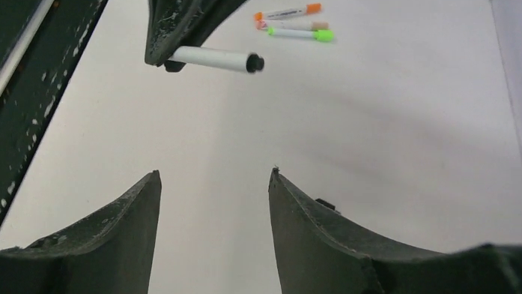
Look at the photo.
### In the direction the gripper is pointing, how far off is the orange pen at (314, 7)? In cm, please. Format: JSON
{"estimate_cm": 40.2}

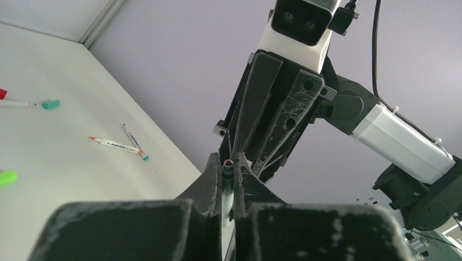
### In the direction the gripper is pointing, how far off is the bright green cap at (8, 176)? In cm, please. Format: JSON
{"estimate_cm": 6.2}

